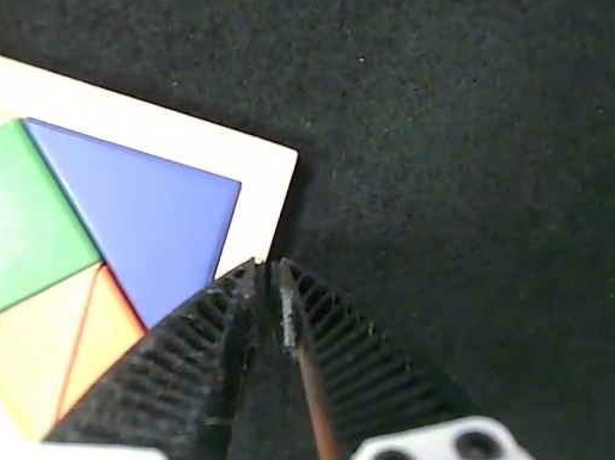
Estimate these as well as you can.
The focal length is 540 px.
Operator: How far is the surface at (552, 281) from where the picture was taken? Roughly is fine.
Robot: I'd say 140 millimeters.
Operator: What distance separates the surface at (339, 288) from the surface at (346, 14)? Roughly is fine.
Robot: 67 millimeters
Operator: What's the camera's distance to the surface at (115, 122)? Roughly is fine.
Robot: I'd estimate 122 millimeters.
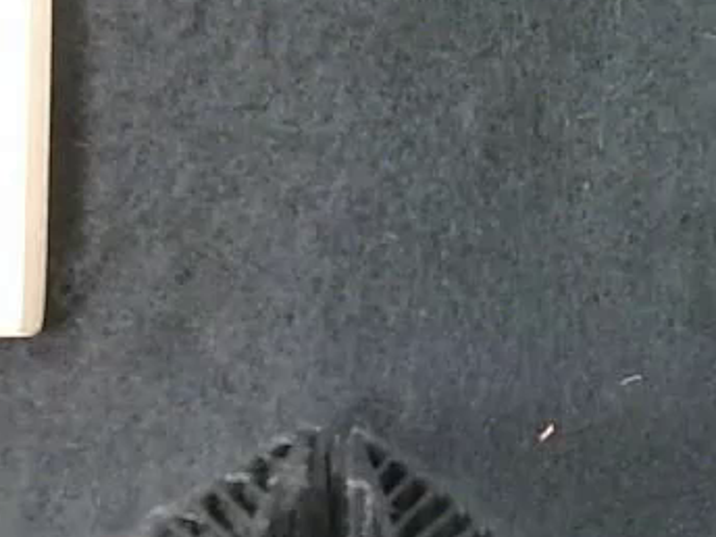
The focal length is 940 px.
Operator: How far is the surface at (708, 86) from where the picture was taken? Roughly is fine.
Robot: I'd say 139 millimeters.
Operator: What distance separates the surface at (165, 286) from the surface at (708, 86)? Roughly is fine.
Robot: 85 millimeters
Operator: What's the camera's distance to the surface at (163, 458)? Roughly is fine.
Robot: I'd estimate 138 millimeters.
